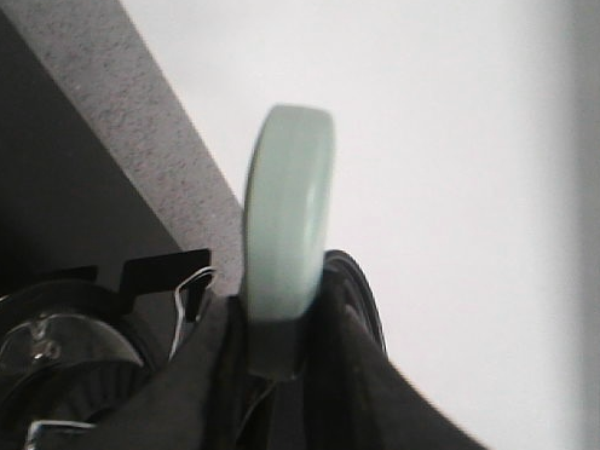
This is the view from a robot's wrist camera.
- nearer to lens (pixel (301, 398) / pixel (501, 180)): Pixel (301, 398)
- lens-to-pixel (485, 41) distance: 36.2 cm
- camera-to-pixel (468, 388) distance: 69.7 cm
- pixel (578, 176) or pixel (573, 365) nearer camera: Pixel (578, 176)
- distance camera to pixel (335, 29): 36.8 cm
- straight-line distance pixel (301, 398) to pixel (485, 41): 28.4 cm
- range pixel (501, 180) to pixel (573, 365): 28.8 cm
